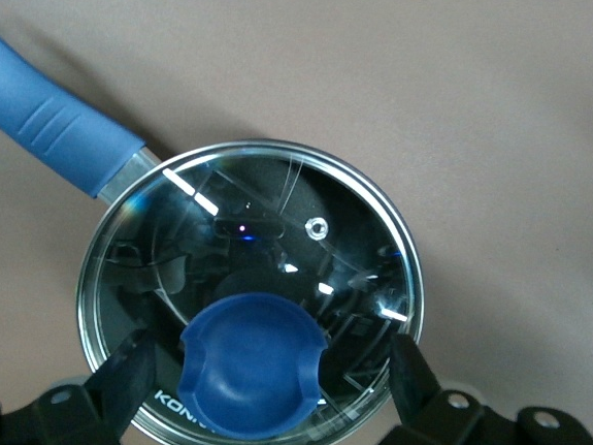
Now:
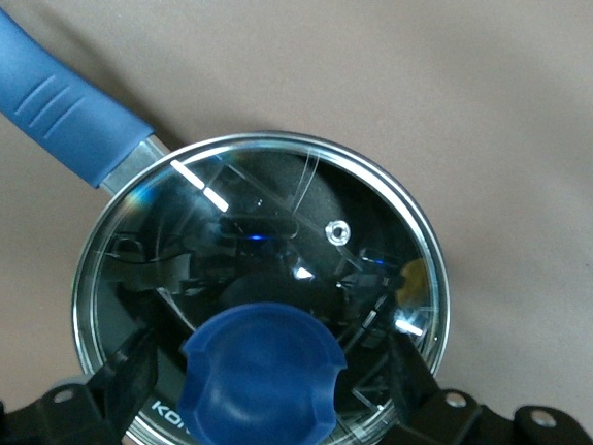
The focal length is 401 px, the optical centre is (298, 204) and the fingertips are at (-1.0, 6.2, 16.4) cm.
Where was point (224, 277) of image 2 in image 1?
[217, 274]
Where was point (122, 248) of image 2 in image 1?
[120, 254]
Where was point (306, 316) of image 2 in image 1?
[290, 303]
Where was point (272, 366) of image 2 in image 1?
[261, 349]
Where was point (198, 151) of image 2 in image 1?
[188, 159]
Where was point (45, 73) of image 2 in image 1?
[44, 96]
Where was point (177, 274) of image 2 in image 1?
[174, 275]
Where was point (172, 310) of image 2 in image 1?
[169, 309]
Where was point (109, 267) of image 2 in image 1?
[110, 272]
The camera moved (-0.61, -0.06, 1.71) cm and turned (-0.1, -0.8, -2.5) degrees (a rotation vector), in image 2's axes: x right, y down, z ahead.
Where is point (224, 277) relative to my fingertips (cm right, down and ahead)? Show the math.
Same point in image 1: (217, 274)
Lens distortion: small
Without the rotation = (217, 274) rotated by (0.1, 0.8, 2.5) degrees = (220, 270)
Shift in y = 270 − 277 = -7 px, too small to triangulate
Estimated depth ≈ 19.3 cm
Right of the camera = (x − centre x) × depth ÷ focal length = (224 − 298) × 19.3 ÷ 401 = -3.6 cm
Down from the camera = (y − centre y) × depth ÷ focal length = (277 − 204) × 19.3 ÷ 401 = 3.5 cm
Offset = (right, down, depth) − fingertips = (-3.6, 3.5, 19.3) − (-1.0, 6.2, 16.4) = (-2.6, -2.7, 2.9) cm
Would closing now pinch that exact spot? no
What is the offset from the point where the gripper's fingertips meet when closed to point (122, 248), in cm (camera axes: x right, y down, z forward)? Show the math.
Same point in image 1: (120, 254)
Lens distortion: small
Without the rotation = (120, 254) rotated by (0.1, 0.8, 2.5) degrees = (125, 245)
Shift in x = 125 − 122 = 3 px, too small to triangulate
Estimated depth ≈ 17.9 cm
Right of the camera = (x − centre x) × depth ÷ focal length = (122 − 298) × 17.9 ÷ 401 = -7.9 cm
Down from the camera = (y − centre y) × depth ÷ focal length = (248 − 204) × 17.9 ÷ 401 = 2.0 cm
Offset = (right, down, depth) − fingertips = (-7.9, 2.0, 17.9) − (-1.0, 6.2, 16.4) = (-6.9, -4.2, 1.5) cm
Would closing now pinch that exact spot? no
